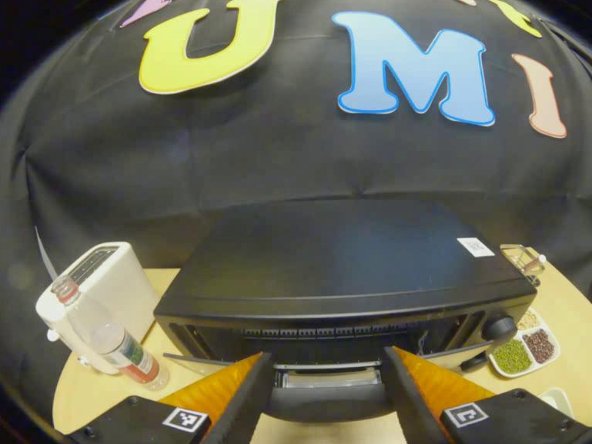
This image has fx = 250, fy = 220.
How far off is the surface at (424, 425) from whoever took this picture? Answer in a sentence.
In this image, the depth of the surface at (424, 425) is roughly 4.8 centimeters.
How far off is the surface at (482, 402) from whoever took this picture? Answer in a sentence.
In this image, the depth of the surface at (482, 402) is roughly 4.6 centimeters.
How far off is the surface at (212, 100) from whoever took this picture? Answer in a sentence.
In this image, the depth of the surface at (212, 100) is roughly 39.2 centimeters.
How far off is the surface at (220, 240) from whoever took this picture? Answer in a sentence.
In this image, the depth of the surface at (220, 240) is roughly 27.1 centimeters.
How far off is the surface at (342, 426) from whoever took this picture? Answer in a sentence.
In this image, the depth of the surface at (342, 426) is roughly 18.0 centimeters.
